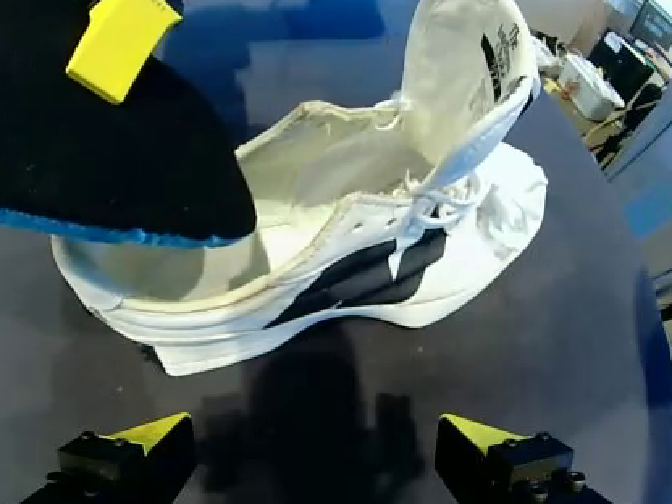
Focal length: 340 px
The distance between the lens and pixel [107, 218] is 0.058 metres.
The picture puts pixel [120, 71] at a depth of 0.072 metres.
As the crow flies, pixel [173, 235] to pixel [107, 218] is 0.018 metres.
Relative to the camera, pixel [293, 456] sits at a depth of 0.172 metres.
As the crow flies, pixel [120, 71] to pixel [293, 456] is 0.201 metres.
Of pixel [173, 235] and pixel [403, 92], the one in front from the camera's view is pixel [173, 235].
